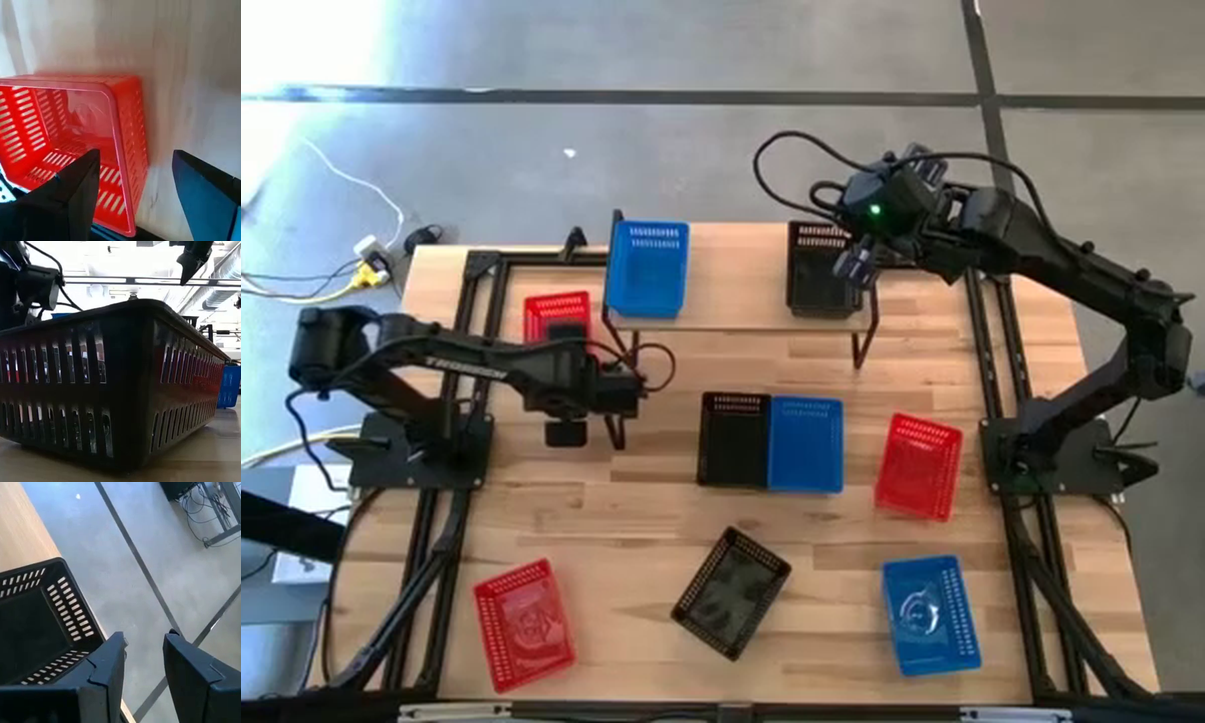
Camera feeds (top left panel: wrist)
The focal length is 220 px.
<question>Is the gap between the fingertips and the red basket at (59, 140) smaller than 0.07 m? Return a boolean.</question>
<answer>False</answer>
